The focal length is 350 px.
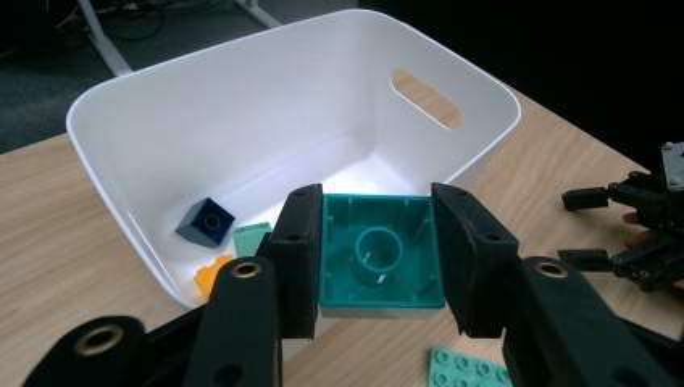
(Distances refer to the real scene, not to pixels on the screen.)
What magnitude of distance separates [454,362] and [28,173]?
1.396ft

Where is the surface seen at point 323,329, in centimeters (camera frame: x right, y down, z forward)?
(-1.5, 10.5, 27.0)

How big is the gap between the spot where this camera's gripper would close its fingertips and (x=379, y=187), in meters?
0.262

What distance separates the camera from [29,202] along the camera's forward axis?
1.048 feet

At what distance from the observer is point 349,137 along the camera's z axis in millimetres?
403

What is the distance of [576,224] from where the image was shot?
381 millimetres

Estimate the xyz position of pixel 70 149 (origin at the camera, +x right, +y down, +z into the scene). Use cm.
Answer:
(-28.4, -4.7, 36.2)

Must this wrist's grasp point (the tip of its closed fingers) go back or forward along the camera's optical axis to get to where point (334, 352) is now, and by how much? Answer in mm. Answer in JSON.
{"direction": "forward", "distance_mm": 159}

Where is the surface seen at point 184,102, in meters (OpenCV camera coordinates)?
(-0.115, -0.067, 0.254)

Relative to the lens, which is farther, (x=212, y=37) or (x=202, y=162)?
(x=212, y=37)

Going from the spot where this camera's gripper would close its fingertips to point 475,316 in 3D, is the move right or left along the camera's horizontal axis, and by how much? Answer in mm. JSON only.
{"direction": "right", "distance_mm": 20}

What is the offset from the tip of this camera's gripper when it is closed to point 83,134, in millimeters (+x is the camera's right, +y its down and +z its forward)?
(-156, -41, 82)

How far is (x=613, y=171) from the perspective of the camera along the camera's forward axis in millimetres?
443

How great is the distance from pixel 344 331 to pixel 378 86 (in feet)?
0.767

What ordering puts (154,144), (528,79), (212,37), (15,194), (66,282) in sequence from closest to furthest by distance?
(154,144), (66,282), (15,194), (528,79), (212,37)

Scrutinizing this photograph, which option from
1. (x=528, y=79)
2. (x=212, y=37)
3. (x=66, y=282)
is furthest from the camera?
(x=212, y=37)

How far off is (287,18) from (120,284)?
190.0 centimetres

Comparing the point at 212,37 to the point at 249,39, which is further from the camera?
the point at 212,37

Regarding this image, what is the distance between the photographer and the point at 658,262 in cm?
28.3

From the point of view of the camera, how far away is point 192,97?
0.257m

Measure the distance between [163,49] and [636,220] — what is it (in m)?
1.789

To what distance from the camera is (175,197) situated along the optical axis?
11.90 inches

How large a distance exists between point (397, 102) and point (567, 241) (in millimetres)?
231

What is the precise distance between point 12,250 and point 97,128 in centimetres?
17.2

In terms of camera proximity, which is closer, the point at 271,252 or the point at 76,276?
the point at 271,252

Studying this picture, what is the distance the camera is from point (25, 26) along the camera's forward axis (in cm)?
132.8

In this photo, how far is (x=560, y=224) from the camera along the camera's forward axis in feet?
1.241
